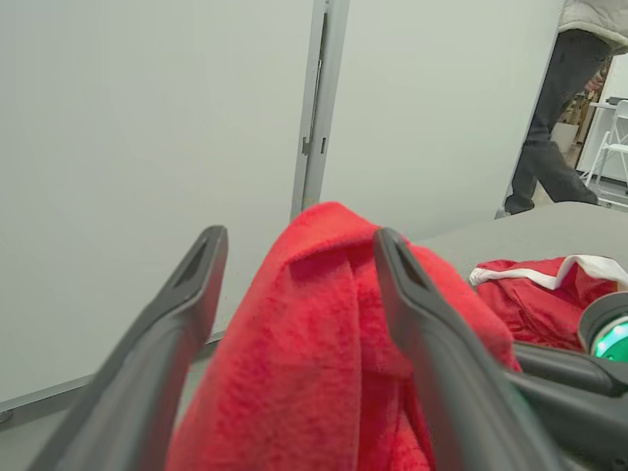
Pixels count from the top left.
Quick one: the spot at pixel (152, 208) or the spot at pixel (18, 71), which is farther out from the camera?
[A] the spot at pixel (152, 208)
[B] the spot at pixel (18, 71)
[A]
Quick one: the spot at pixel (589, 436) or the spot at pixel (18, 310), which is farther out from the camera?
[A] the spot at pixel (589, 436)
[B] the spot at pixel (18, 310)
[B]
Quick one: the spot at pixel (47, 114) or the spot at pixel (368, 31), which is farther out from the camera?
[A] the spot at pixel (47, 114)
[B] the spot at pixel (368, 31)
[B]
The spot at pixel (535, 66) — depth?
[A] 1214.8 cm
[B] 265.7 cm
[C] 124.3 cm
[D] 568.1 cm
[C]
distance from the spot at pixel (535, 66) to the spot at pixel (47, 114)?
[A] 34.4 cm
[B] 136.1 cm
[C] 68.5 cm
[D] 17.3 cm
[B]
